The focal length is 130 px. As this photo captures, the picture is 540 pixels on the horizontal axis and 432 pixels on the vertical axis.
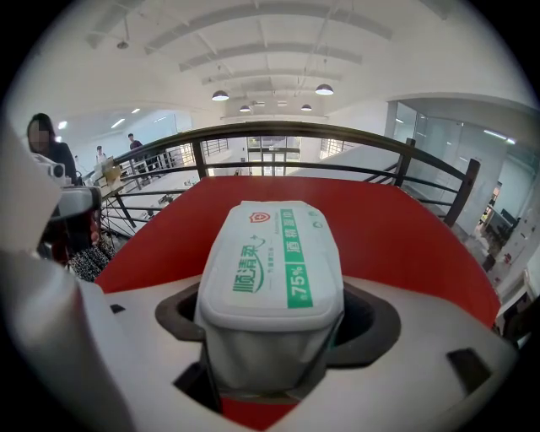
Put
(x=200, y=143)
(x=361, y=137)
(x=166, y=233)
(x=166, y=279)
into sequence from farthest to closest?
1. (x=200, y=143)
2. (x=361, y=137)
3. (x=166, y=233)
4. (x=166, y=279)

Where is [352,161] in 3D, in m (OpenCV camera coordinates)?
(1.414, -0.858, 1.876)

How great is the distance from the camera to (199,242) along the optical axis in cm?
28.3

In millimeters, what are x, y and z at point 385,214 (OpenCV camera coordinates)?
(418, 13, 366)

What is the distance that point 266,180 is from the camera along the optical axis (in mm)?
634

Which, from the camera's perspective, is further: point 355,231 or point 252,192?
point 252,192

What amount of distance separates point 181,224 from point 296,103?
8.150 metres

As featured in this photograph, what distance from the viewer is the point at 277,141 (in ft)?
25.131

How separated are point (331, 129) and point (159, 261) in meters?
0.920

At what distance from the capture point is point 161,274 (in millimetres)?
199

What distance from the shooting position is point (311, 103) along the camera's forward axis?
18.157ft

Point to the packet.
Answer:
(275,262)

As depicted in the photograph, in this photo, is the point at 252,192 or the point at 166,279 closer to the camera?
the point at 166,279

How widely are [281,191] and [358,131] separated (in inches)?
24.73

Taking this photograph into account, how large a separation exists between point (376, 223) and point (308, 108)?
7.680 metres

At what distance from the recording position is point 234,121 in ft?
20.767

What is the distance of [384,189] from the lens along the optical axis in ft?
1.813

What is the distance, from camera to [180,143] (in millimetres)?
674
